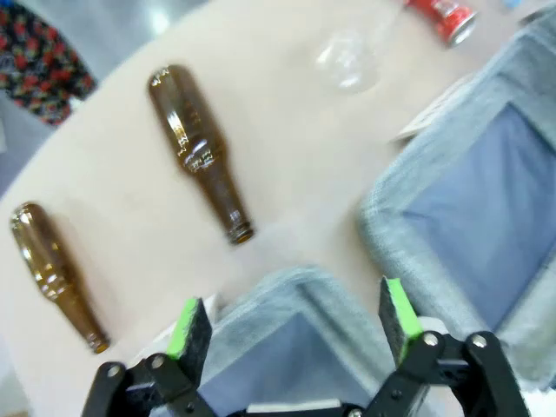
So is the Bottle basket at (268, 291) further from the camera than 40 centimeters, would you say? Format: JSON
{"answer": false}

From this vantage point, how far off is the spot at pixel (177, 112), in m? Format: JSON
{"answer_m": 0.260}

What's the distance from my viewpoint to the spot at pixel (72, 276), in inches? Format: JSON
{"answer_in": 10.8}

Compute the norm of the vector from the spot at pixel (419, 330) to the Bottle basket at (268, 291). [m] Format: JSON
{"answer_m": 0.151}

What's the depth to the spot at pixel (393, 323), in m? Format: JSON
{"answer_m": 0.112}

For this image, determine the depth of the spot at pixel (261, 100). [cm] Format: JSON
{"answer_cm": 30.8}

